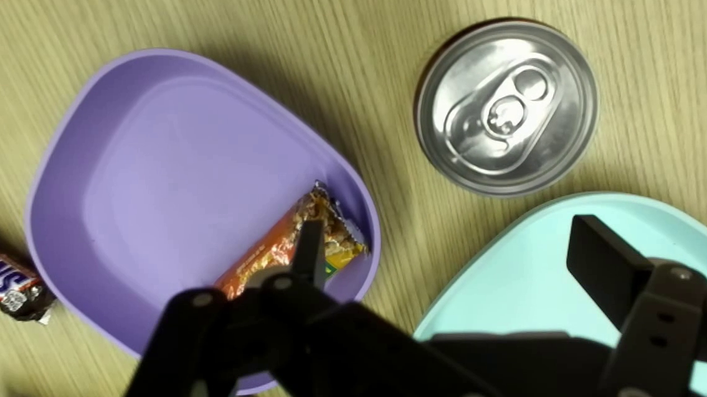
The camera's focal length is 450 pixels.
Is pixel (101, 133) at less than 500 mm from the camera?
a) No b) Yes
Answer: b
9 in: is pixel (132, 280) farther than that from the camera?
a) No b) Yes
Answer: b
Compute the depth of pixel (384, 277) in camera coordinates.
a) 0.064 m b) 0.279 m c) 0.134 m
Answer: b
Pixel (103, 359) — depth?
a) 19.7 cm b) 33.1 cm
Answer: b
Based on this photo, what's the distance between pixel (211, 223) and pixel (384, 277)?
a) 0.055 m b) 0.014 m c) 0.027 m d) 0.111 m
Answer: d
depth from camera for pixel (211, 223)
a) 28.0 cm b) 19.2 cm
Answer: a
